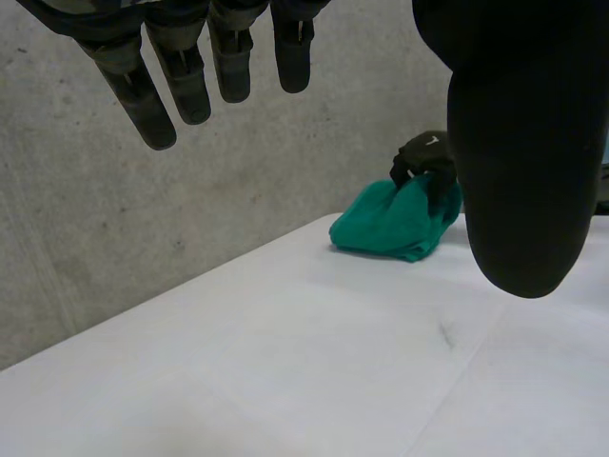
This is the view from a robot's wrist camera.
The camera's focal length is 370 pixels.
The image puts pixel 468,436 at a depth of 0.271 meters.
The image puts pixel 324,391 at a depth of 0.345 meters.
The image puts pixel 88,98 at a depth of 0.594 meters.
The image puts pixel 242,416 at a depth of 0.336 meters.
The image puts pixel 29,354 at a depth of 0.556 meters.
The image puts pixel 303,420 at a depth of 0.317 meters.
